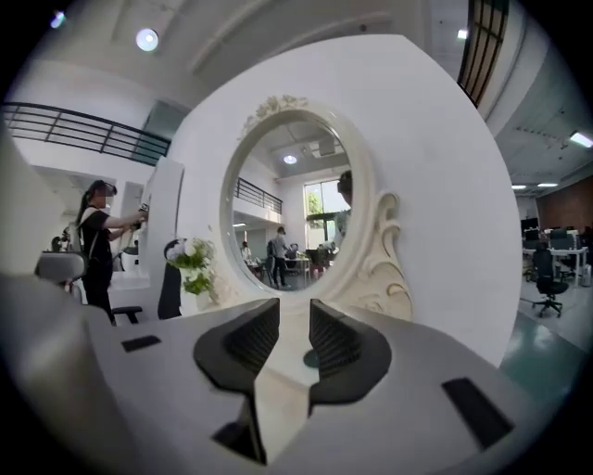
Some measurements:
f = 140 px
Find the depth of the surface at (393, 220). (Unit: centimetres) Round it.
~24 cm.
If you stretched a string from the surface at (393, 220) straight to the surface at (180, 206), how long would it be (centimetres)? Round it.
~144 cm.
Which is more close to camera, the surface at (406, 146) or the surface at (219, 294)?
The surface at (406, 146).
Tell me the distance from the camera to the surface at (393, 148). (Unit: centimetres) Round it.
~25 cm.
